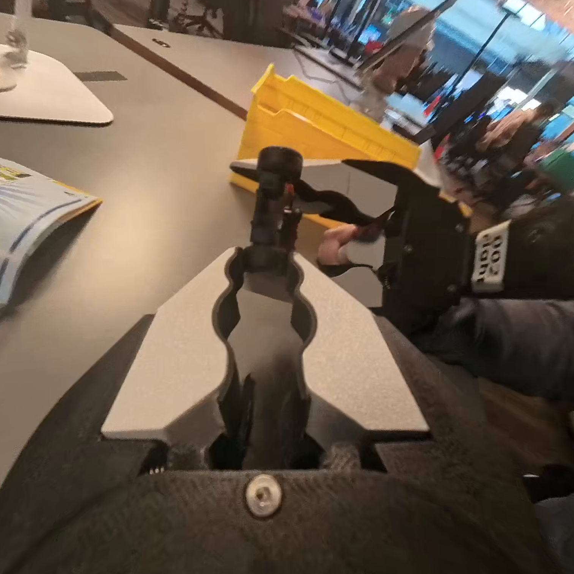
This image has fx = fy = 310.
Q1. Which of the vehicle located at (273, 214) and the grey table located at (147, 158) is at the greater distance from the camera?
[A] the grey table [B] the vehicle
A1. A

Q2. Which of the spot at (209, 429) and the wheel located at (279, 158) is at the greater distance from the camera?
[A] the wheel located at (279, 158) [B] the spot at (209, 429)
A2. A

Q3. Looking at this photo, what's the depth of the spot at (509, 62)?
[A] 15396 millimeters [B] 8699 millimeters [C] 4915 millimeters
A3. C

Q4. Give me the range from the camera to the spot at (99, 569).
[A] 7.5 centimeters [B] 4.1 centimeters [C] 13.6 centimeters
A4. B

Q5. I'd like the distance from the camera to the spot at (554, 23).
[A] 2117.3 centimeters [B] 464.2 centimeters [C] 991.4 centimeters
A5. B

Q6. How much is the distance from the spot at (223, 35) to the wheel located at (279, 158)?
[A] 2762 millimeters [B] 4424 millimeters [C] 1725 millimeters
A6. B

